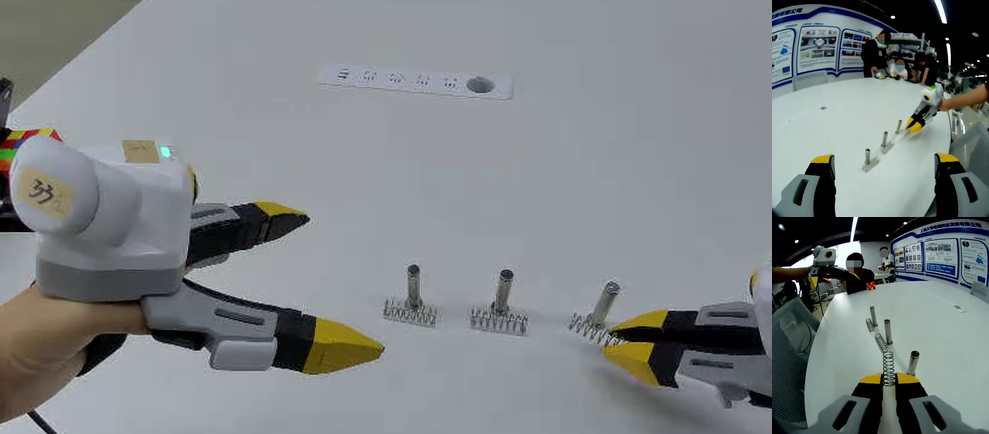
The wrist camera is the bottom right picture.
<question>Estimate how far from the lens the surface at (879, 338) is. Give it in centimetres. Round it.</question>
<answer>Approximately 22 cm.</answer>
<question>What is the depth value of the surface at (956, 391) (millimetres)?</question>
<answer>Approximately 89 mm.</answer>
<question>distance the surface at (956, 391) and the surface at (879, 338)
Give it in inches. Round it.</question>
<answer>Approximately 8 in.</answer>
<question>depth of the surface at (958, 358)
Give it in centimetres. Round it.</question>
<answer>Approximately 14 cm.</answer>
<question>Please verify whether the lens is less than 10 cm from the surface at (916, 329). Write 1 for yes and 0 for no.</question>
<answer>0</answer>
